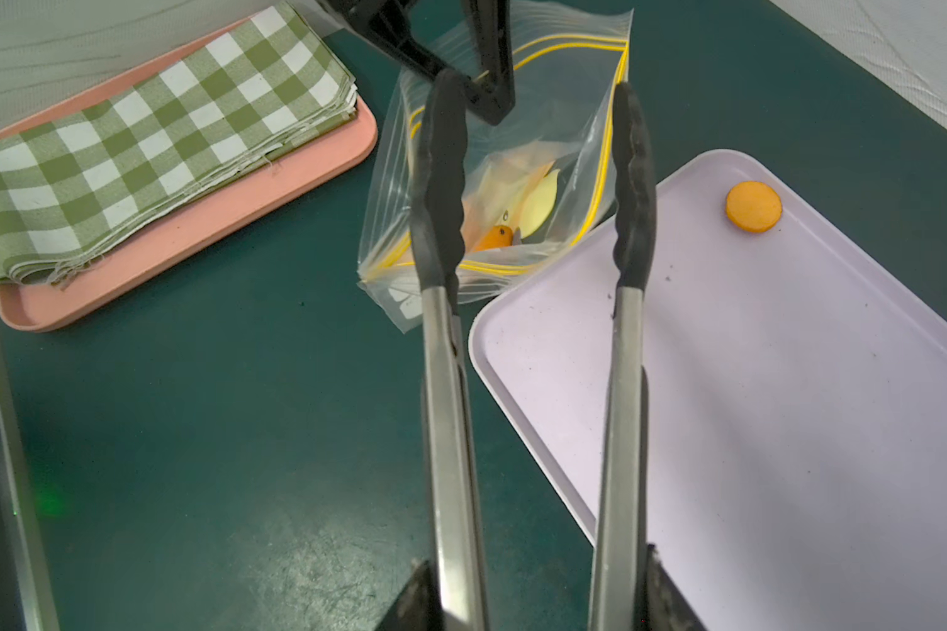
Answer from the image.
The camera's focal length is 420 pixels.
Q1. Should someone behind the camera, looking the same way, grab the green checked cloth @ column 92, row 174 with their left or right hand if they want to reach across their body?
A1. right

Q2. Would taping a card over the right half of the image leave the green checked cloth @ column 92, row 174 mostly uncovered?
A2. yes

